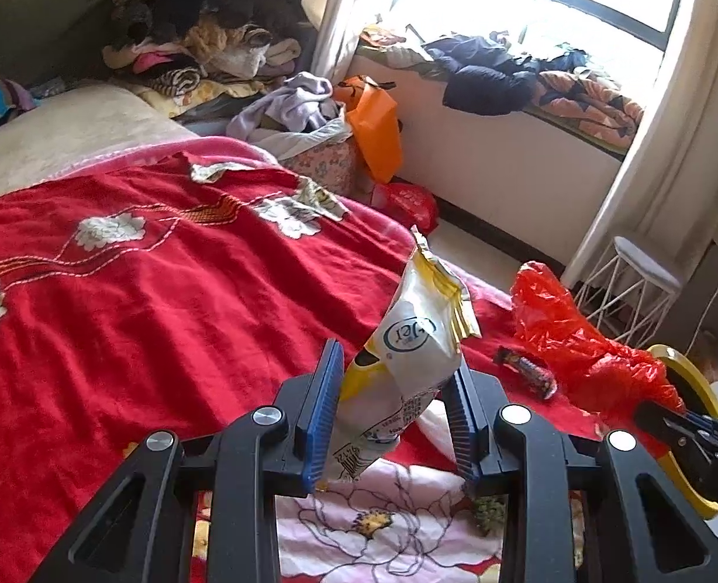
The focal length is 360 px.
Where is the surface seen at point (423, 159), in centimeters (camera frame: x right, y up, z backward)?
(31.2, 64.6, -166.2)

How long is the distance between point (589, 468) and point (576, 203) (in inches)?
62.53

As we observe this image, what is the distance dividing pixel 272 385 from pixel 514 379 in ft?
0.788

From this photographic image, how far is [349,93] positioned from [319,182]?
439mm

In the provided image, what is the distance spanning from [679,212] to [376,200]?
132.6 cm

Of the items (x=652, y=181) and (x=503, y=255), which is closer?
(x=652, y=181)

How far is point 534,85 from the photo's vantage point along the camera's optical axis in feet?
3.856

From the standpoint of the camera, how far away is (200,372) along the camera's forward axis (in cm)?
25.7

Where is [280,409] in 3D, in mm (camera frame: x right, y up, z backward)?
(-19, -29, -84)

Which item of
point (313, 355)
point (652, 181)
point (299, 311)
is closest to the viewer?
point (313, 355)

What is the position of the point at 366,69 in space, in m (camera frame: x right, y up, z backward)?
(0.024, 1.143, -1.609)

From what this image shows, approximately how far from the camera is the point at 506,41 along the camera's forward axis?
1.382 metres

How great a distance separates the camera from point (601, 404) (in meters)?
0.166

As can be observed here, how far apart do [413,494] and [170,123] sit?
0.984 metres

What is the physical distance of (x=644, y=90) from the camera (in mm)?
1023

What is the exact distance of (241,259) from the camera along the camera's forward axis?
1.275 ft

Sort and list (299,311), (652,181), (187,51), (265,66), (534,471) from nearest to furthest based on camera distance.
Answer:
(534,471) < (299,311) < (652,181) < (187,51) < (265,66)

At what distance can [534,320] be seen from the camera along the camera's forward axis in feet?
0.620

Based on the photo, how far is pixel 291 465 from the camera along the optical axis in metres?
0.072

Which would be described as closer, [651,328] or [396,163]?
[651,328]

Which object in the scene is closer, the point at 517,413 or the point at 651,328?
the point at 517,413

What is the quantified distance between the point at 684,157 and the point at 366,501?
59.57 inches

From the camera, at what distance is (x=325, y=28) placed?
1431 millimetres
